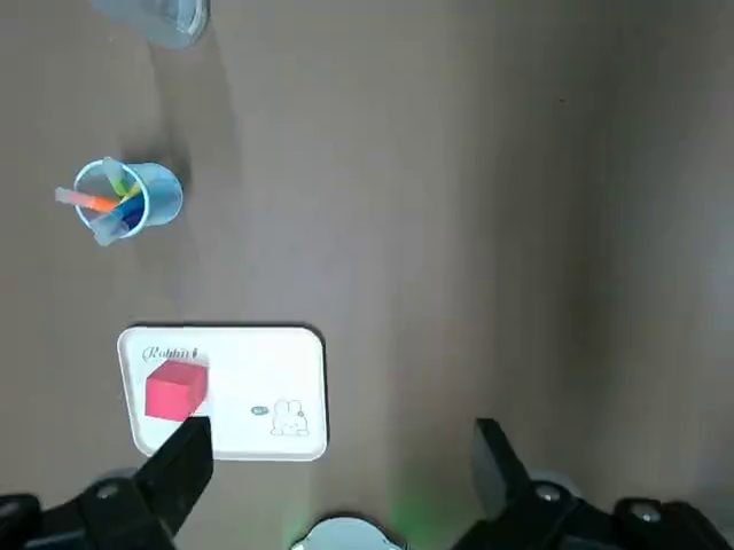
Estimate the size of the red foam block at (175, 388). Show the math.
Physical span: about 8.1 cm
Endpoints: (170, 420), (180, 362)
Span in pixels = sqrt((180 - 170)^2 + (420 - 362)^2) = 59 px
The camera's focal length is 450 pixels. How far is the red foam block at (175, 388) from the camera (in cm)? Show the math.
Depth = focal length * physical span / span in pixels = 450 * 8.1 / 59 = 61.8 cm
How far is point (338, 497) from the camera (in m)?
0.709
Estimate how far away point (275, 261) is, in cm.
61.6
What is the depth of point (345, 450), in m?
0.687
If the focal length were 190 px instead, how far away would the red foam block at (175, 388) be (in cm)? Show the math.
Depth = focal length * physical span / span in pixels = 190 * 8.1 / 59 = 26.1 cm
